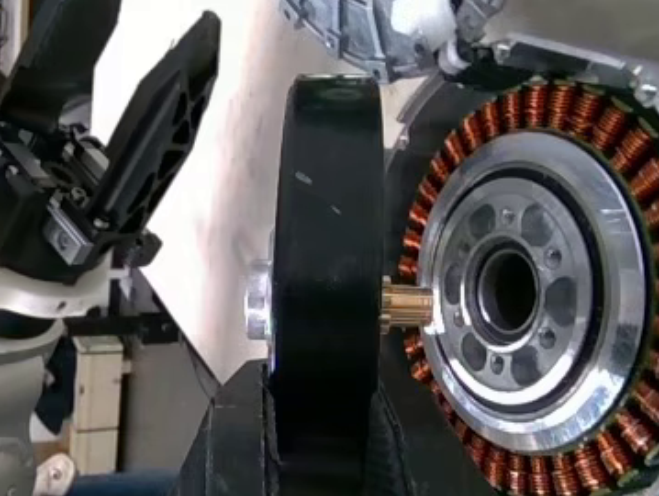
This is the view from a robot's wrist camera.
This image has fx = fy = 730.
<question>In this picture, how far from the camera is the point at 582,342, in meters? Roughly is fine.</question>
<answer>0.14 m</answer>
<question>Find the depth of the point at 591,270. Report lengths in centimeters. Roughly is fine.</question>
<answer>14 cm</answer>
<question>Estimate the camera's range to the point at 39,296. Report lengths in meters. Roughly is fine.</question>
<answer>0.23 m</answer>
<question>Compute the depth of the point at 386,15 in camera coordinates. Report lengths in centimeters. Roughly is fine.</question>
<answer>17 cm</answer>
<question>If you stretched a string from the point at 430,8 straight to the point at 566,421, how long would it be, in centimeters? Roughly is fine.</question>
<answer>9 cm</answer>
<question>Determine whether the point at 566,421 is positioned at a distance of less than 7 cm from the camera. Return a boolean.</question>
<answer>false</answer>
